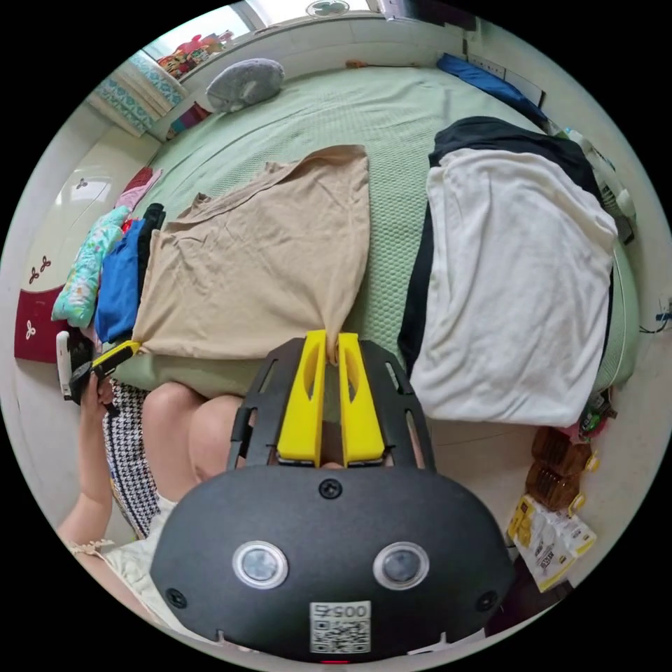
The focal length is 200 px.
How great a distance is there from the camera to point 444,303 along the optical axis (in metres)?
0.17

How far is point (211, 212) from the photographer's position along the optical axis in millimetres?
300

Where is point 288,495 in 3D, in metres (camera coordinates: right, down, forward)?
(-0.014, 0.043, 0.042)

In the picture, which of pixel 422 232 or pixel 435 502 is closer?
pixel 435 502

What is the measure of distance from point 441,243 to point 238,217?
0.32 metres

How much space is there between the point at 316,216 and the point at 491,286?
0.784ft

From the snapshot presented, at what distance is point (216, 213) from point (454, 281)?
426 millimetres

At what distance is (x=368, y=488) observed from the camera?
0.146ft

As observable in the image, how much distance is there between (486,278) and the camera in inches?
5.71

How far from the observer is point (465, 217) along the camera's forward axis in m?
0.15

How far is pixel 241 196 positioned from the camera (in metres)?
0.29

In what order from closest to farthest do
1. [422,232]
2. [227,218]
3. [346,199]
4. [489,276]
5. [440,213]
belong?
[489,276]
[440,213]
[422,232]
[346,199]
[227,218]

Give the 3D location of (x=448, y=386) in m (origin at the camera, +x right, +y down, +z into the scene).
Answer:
(0.100, 0.042, 0.157)

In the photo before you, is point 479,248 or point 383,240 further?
point 383,240

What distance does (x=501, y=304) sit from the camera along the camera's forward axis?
14.0 cm

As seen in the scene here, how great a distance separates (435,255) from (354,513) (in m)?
0.22

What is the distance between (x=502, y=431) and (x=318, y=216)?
37.55 inches

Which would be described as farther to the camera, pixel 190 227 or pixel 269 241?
pixel 190 227

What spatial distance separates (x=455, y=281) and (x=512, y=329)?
0.232ft

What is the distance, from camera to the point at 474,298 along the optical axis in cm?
14.9

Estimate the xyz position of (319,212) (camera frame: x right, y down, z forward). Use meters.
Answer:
(-0.027, -0.184, 0.248)

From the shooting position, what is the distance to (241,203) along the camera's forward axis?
0.28 meters

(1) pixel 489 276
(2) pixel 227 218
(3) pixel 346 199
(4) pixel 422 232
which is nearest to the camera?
(1) pixel 489 276
